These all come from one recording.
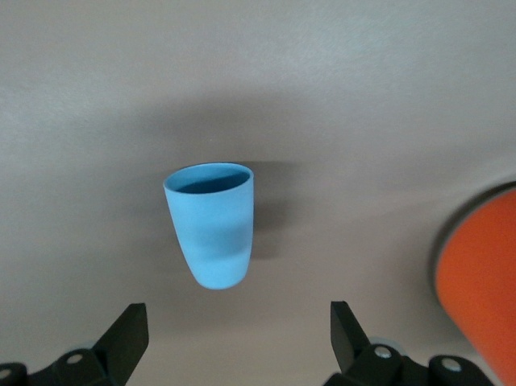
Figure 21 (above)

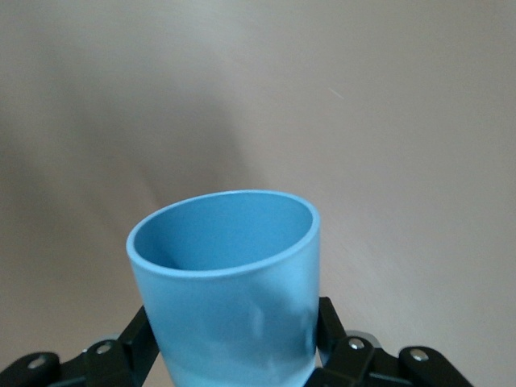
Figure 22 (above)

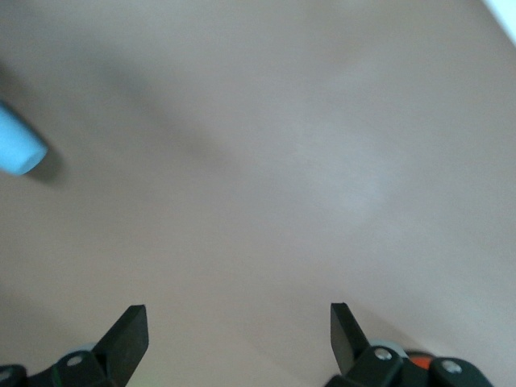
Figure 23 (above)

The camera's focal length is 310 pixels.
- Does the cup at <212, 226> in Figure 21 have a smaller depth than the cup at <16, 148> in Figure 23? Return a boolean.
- true
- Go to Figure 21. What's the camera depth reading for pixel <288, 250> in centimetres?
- 33.4 cm
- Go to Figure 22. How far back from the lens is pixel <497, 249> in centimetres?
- 29.6 cm
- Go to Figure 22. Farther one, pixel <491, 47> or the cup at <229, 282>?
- pixel <491, 47>
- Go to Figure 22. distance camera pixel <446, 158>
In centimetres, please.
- 29.5 cm
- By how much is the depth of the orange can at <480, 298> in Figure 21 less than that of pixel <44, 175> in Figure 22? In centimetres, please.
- 6.2 cm
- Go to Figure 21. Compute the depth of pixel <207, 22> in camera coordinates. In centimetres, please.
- 26.4 cm
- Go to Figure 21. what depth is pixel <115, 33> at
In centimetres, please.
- 27.1 cm
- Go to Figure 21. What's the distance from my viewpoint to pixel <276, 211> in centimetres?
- 31.9 cm
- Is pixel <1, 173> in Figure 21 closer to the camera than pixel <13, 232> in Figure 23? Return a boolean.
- true
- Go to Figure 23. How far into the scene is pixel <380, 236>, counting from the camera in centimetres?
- 52.9 cm
